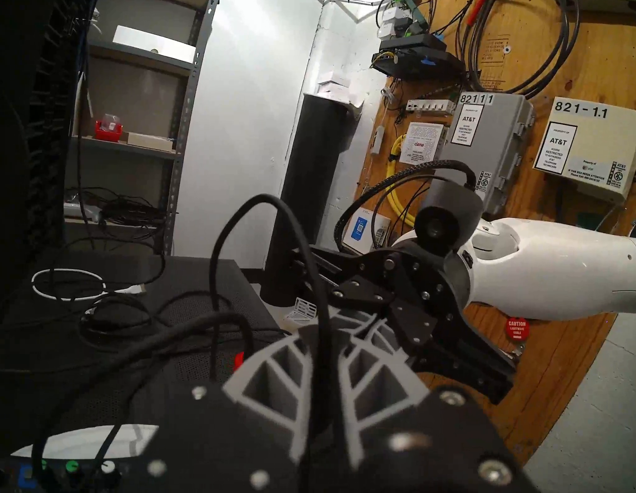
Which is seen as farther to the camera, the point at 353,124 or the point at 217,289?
the point at 353,124

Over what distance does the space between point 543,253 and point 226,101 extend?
67.13 inches

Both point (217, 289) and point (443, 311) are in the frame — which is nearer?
point (443, 311)

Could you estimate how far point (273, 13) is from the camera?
1.542 meters

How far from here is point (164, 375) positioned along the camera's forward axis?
0.280m

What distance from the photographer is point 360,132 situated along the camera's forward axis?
1649 mm

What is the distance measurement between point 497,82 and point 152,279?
124.5cm

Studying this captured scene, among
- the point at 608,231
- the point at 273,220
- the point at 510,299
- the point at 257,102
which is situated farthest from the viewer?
the point at 273,220

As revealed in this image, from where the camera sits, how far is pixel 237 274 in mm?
543

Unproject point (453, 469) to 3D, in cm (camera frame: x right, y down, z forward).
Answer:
(2.7, 4.4, 5.3)

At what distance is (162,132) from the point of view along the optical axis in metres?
1.471

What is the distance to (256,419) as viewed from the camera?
0.069 m

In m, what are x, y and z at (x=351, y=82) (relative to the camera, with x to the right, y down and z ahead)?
(0.197, -0.967, 1.732)

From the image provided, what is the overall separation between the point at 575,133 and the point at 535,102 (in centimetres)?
26.3

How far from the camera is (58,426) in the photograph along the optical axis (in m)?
0.190

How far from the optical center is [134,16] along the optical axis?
1.203 meters

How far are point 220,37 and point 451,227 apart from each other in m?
1.755
